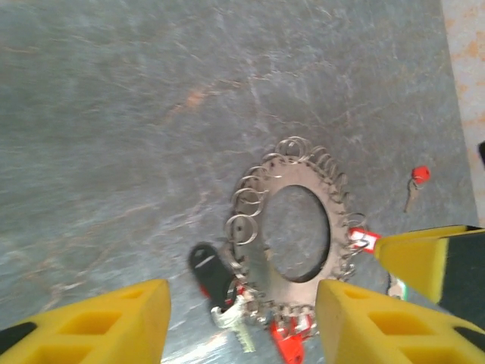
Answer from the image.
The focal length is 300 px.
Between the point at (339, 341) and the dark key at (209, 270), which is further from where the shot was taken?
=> dark key at (209, 270)
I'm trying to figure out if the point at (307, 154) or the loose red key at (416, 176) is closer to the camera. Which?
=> point at (307, 154)
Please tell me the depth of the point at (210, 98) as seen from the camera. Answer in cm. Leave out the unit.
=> 23.5
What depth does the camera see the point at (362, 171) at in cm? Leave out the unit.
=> 34.4
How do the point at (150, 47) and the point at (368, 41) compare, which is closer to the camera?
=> point at (150, 47)
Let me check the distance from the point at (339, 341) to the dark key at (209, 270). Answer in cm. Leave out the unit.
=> 15.0
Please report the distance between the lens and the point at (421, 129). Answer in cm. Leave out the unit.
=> 44.8
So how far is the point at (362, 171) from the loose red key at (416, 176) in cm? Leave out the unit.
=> 12.9
